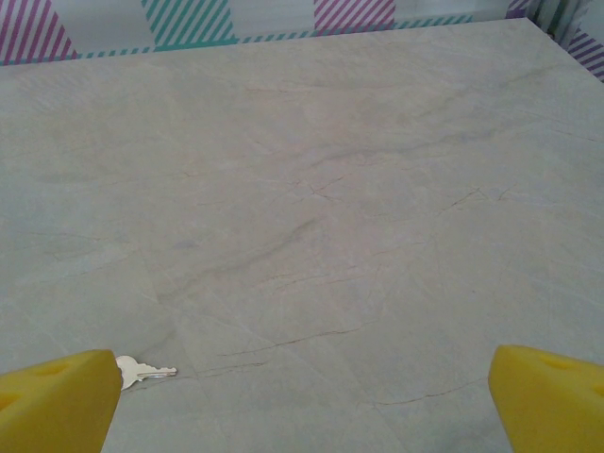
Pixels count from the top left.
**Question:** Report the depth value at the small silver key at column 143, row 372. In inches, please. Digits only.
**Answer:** 6.5

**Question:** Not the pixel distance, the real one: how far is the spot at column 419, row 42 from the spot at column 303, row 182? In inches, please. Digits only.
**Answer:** 8.5

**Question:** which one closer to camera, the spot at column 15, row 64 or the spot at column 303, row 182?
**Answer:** spot at column 303, row 182

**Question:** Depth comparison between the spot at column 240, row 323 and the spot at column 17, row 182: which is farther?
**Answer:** spot at column 17, row 182

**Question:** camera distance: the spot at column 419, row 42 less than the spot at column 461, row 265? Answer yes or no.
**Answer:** No

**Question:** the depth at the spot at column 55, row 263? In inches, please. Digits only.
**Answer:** 8.1

